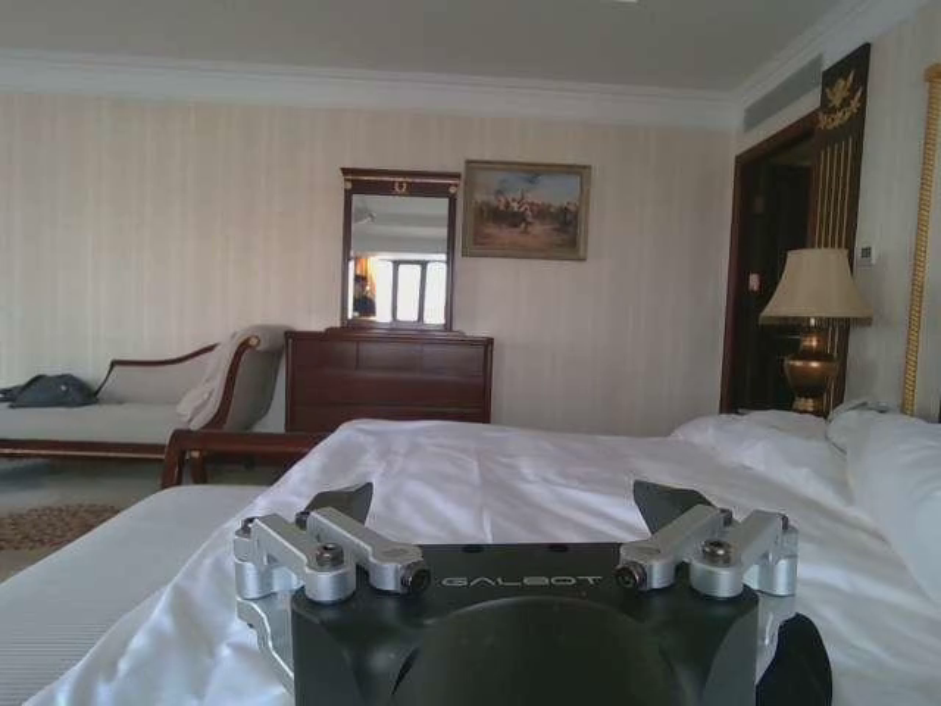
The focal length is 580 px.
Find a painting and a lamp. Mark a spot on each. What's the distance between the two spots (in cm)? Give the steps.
Painting: pixel (525, 208), depth ≈ 368.8 cm
Lamp: pixel (815, 287), depth ≈ 241.1 cm
Gap in the image plane ≈ 128.4 cm
Depth gap = 368.8 - 241.1 = 127.7 cm
Total distance = sqrt(gap in the image plane^2 + depth gap^2) = sqrt(128.4^2 + 127.7^2) = 181.1 cm
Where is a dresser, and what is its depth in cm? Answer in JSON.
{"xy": [390, 381], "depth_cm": 323.7}
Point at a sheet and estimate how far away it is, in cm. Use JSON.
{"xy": [500, 471], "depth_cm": 122.8}
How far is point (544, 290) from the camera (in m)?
3.733
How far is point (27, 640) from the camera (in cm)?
85.8
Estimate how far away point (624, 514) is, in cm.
97.6
